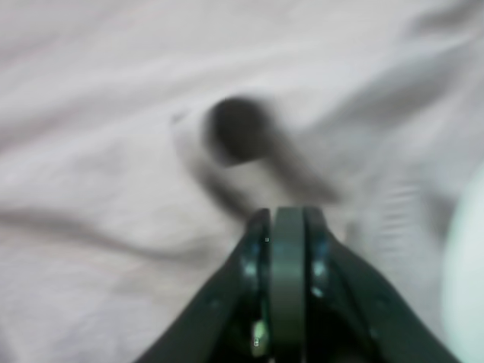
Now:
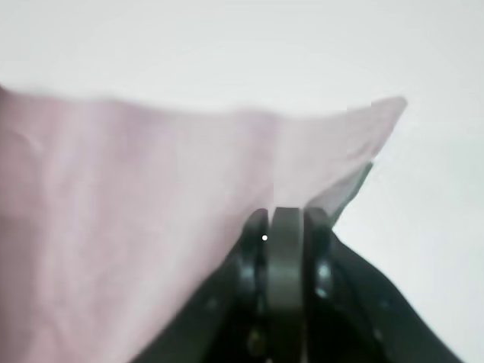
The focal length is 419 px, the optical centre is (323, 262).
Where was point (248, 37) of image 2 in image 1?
out of view
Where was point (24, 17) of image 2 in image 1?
out of view
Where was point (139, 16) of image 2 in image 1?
out of view
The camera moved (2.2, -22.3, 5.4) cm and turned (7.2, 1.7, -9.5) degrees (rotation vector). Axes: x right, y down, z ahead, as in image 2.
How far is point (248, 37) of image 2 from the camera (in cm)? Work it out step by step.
Match in image 1: out of view, so can't triangulate
Estimated depth ≈ 17.7 cm
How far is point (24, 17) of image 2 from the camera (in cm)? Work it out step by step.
Match in image 1: out of view, so can't triangulate
Estimated depth ≈ 17.5 cm
